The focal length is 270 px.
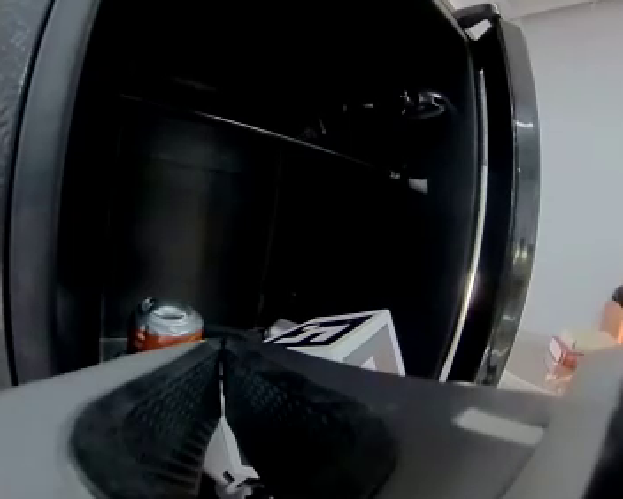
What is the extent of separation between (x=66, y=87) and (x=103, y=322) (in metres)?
0.379

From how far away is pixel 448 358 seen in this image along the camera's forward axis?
0.918 feet

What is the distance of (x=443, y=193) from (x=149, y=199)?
368 millimetres

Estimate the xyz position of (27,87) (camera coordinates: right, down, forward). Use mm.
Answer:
(-76, -45, 38)

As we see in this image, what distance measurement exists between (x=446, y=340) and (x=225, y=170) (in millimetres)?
371

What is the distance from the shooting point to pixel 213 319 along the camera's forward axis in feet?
1.435

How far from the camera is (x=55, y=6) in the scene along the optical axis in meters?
0.034

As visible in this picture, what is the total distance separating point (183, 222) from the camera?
0.366 metres

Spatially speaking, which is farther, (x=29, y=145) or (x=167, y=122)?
(x=167, y=122)

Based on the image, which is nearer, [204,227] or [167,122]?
[167,122]

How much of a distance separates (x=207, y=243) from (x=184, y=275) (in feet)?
0.207

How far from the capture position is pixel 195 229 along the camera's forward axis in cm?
38.2

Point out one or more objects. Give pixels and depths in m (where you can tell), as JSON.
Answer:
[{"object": "can", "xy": [165, 324], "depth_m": 0.187}, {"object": "open door", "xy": [512, 207]}]

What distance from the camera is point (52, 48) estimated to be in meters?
0.039

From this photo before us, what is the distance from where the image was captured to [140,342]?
0.587 ft

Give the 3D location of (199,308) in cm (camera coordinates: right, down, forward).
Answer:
(-18.0, 10.4, 41.5)

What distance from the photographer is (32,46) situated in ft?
0.113

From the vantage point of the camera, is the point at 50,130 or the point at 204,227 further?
the point at 204,227
